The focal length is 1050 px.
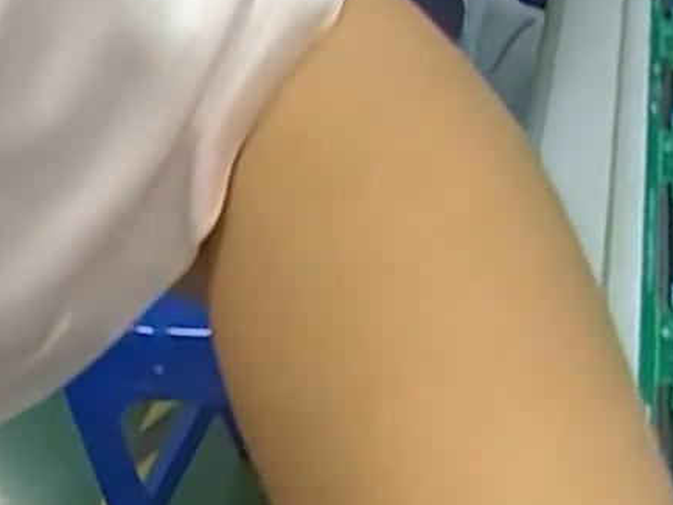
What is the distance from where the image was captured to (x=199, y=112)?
18.9 centimetres

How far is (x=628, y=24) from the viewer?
71.4cm

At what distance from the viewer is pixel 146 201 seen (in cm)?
19.9

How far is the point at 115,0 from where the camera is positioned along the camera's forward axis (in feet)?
0.58

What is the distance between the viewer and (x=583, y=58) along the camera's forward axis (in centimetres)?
78.0

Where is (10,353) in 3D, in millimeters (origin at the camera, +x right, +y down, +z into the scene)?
(-63, 20, 212)

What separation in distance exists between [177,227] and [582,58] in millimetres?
632

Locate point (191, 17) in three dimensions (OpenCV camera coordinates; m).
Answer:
(-0.023, -0.039, 0.183)

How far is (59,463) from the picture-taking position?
1183 mm

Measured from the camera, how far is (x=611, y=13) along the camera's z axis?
730 mm

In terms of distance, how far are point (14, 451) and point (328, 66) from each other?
1088 millimetres

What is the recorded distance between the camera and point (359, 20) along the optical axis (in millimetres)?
210

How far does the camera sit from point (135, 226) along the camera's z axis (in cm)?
20.4

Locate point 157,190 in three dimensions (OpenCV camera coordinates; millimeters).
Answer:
(-32, -11, 197)
